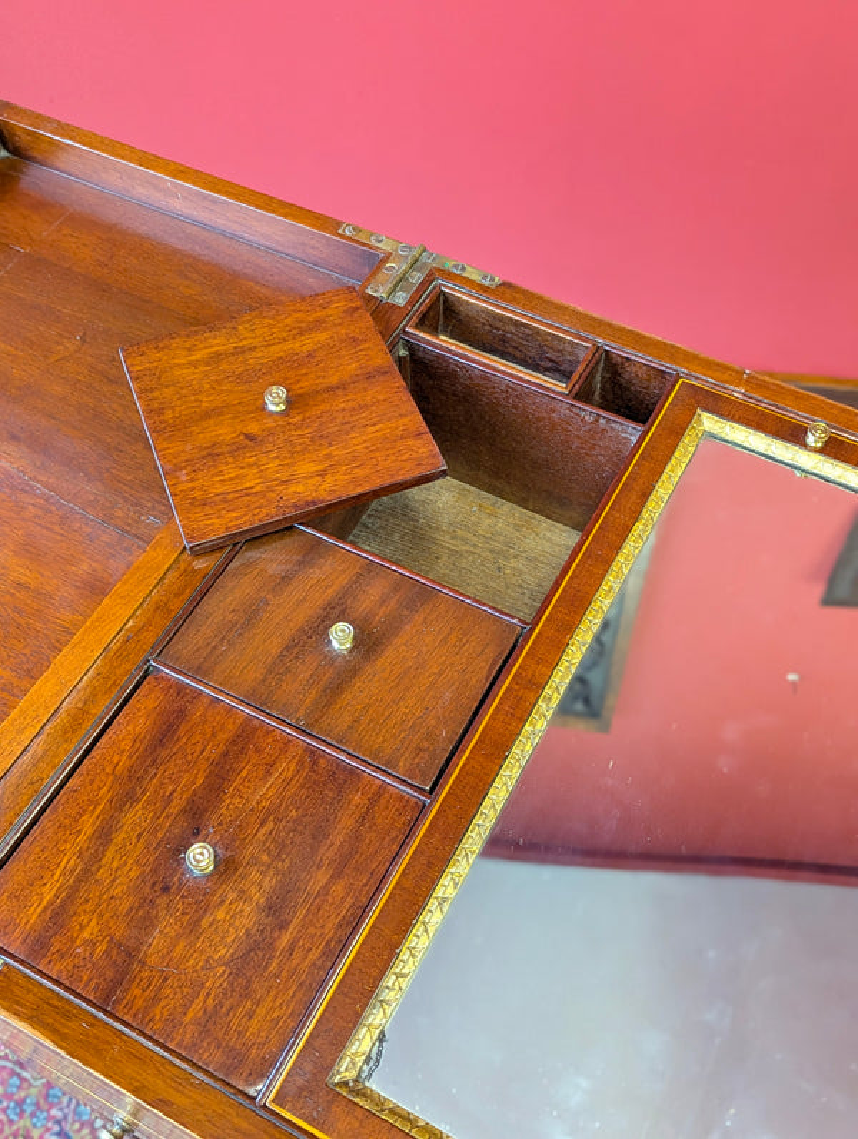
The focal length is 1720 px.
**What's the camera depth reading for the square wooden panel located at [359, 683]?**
Around 67.7 cm.

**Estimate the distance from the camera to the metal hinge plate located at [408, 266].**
About 80.2 cm from the camera.

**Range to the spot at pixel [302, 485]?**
Close to 71.2 cm.

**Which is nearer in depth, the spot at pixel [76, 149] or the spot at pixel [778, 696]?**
That would be the spot at pixel [778, 696].

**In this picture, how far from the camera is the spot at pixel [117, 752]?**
Estimated at 65.5 cm.

